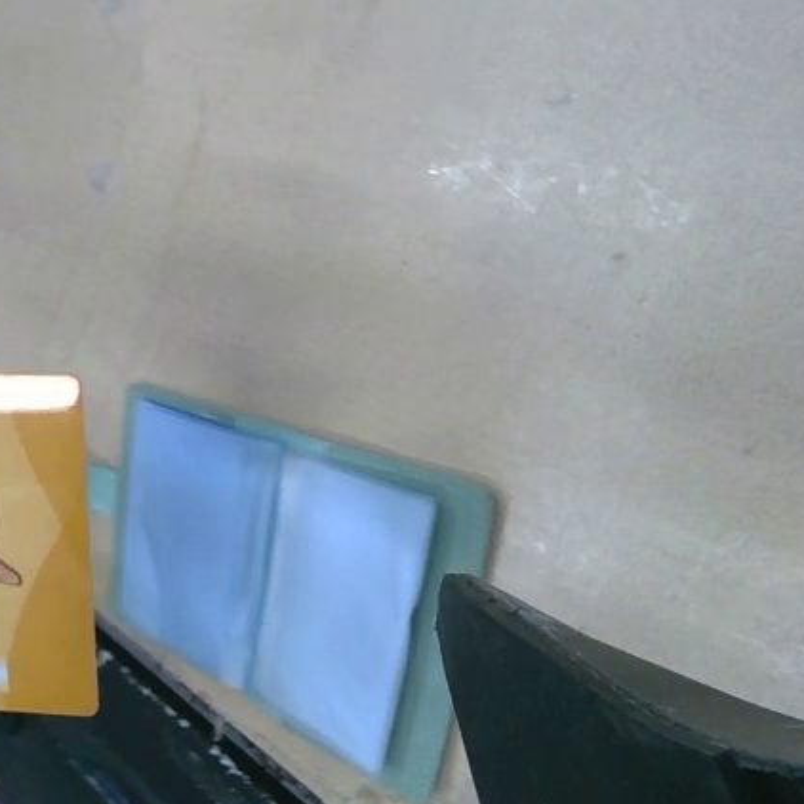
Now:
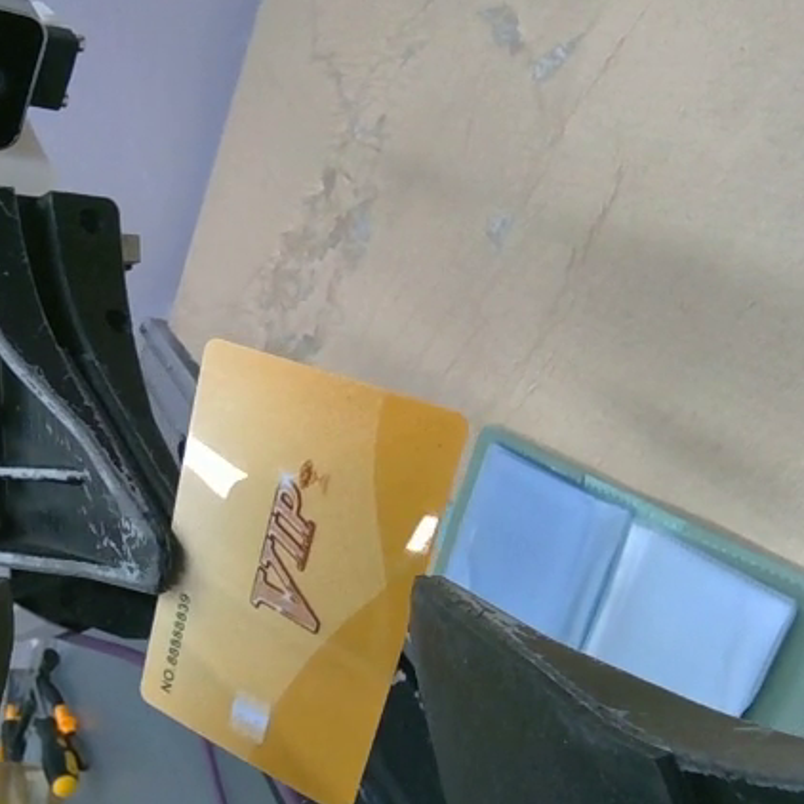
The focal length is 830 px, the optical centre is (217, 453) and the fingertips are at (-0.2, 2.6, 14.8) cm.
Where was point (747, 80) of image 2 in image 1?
[297, 0]
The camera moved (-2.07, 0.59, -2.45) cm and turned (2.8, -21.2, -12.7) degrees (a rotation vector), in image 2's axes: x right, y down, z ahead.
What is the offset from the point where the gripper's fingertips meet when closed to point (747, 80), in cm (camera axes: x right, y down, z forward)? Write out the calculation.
In image 1: (297, 0)
Lens distortion: small
With the camera's turn undone = (297, 0) rotated by (-2.8, 21.2, 12.7) degrees = (736, 62)
Parallax in y = 62 - 80 = -18 px
Pixels from centre = 62 - 453 = -391 px
Depth = (focal length * move down - pixels from centre * move ahead) / parallax = (830 * 0.59 - (-391) * (-2.45)) / (-18) = (489.7 - 957.95) / (-18) = -468.25 / (-18) = 26.0 cm
Right of the camera ~ 16.9 cm
Down from the camera ~ -11.9 cm
Offset = (right, down, depth) - fingertips = (16.9, -11.9, 26.0) - (-0.2, 2.6, 14.8) = (17.1, -14.5, 11.2) cm
Between the fingers? no
